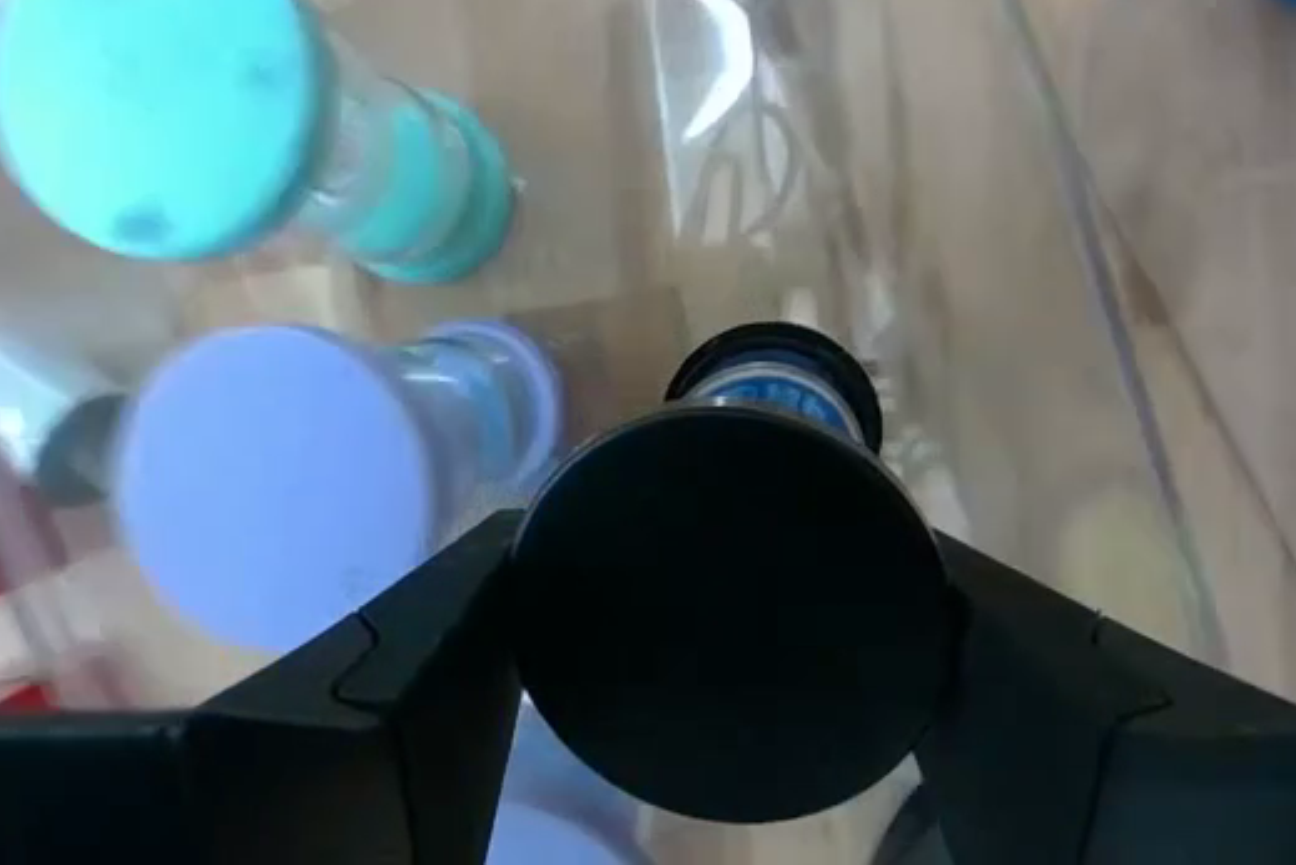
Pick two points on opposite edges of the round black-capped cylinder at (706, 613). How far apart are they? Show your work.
Physical span: about 4.5 cm
Edges: (509, 613), (950, 613)
Apparent span = 950 - 509 = 441 px
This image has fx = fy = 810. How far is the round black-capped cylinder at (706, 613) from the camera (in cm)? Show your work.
Distance = focal length * physical span / apparent span = 810 * 4.5 / 441 = 8.3 cm
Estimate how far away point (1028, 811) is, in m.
0.070
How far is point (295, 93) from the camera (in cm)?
9.9
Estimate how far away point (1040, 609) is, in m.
0.076
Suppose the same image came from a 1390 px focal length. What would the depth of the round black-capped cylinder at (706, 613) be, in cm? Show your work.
Distance = focal length * physical span / apparent span = 1390 * 4.5 / 441 = 14.2 cm
